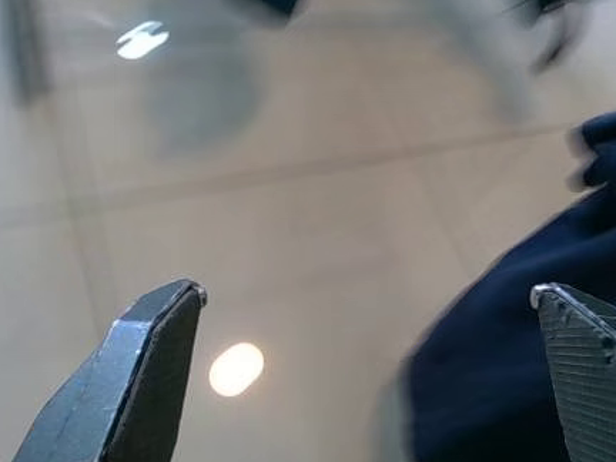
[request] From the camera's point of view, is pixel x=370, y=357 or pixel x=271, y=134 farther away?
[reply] pixel x=271, y=134
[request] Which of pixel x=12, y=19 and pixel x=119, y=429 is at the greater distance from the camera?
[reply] pixel x=12, y=19
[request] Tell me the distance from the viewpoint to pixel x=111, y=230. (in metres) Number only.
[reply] 0.802
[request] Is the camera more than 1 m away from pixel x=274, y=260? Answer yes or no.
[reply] No
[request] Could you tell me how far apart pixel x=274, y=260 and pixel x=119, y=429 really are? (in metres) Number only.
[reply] 0.754
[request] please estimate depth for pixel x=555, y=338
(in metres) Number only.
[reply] 0.105
